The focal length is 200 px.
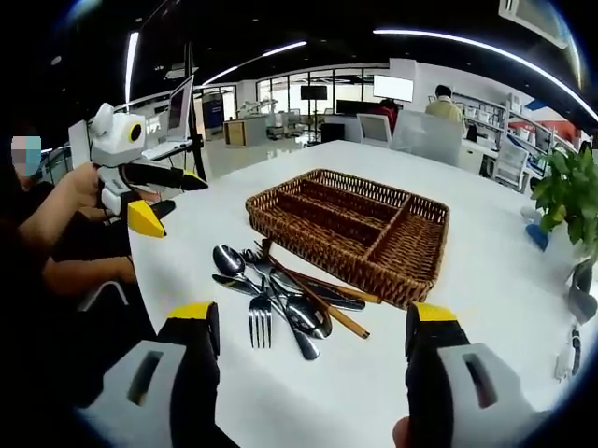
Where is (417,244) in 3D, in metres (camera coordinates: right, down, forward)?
(0.195, 0.048, 0.317)

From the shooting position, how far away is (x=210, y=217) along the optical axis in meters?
0.420

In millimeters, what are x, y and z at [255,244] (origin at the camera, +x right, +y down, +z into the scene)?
(-95, 47, 339)

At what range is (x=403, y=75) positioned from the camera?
334.5 centimetres

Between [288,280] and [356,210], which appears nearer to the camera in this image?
[288,280]

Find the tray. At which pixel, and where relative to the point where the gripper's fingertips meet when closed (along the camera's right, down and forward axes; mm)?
[404, 278], offset (97, 14, 72)

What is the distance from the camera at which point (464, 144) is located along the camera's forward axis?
190.4cm

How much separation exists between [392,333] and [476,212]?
474 mm

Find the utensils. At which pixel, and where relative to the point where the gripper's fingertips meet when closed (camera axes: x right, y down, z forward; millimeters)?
[280,301], offset (-48, 52, 109)

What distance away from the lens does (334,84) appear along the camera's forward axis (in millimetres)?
4336

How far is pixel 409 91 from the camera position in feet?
7.135

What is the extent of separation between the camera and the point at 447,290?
0.749ft

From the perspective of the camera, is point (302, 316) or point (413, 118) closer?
point (302, 316)

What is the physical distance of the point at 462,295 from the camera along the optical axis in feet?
0.703

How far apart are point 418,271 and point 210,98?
671.6 cm

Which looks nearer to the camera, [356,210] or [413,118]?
[356,210]

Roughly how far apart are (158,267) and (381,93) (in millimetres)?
3070

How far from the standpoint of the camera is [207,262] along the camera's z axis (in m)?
0.297

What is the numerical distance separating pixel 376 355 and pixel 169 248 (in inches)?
15.60

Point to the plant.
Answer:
[568,191]
